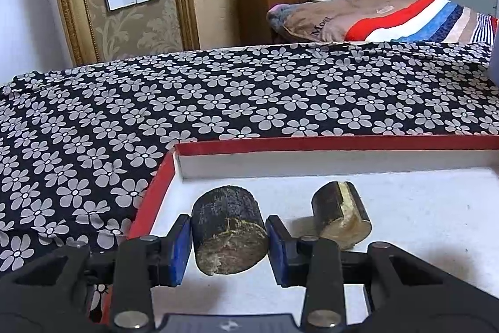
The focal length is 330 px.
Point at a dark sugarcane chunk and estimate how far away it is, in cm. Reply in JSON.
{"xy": [230, 238], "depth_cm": 12.8}
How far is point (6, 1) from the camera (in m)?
0.68
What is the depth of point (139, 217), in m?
0.20
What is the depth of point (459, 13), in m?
1.53
